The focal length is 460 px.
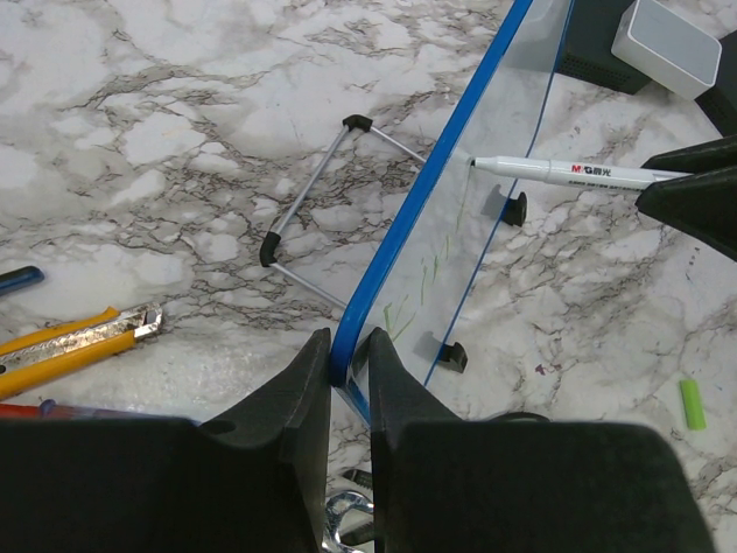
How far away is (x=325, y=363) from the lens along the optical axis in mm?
118

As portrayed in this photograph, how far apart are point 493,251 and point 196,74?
282mm

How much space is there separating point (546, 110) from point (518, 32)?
299 mm

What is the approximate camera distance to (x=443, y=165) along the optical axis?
0.149 m

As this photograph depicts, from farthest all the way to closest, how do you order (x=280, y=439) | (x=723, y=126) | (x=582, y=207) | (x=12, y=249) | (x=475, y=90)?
(x=723, y=126), (x=582, y=207), (x=12, y=249), (x=475, y=90), (x=280, y=439)

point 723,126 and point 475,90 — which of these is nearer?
point 475,90

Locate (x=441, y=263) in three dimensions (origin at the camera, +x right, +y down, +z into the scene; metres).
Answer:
(0.034, -0.006, 0.211)

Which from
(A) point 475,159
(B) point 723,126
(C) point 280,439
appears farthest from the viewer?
(B) point 723,126

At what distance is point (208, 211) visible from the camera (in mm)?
337

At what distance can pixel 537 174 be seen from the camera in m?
0.185

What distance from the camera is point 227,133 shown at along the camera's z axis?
0.359 m

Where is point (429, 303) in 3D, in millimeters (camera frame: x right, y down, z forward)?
(30, 14, 224)

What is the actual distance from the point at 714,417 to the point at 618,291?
0.450 feet

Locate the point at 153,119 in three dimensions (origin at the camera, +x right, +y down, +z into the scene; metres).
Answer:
(-0.163, -0.119, 0.348)

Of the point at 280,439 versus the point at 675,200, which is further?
the point at 675,200

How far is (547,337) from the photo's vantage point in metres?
0.376

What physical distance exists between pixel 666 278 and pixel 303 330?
0.343 metres

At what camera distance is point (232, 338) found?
31.6 cm

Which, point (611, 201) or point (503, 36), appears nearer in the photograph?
point (503, 36)

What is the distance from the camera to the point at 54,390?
282 millimetres

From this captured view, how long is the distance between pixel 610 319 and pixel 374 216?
22.6cm

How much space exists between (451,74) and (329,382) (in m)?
0.385

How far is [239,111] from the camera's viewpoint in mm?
366
